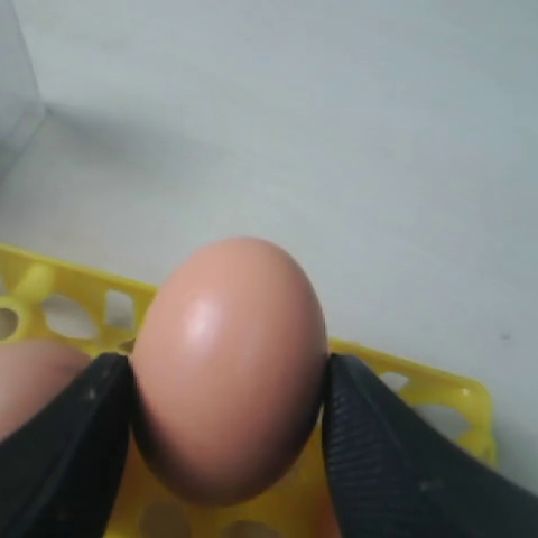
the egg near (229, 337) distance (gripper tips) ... 1 in
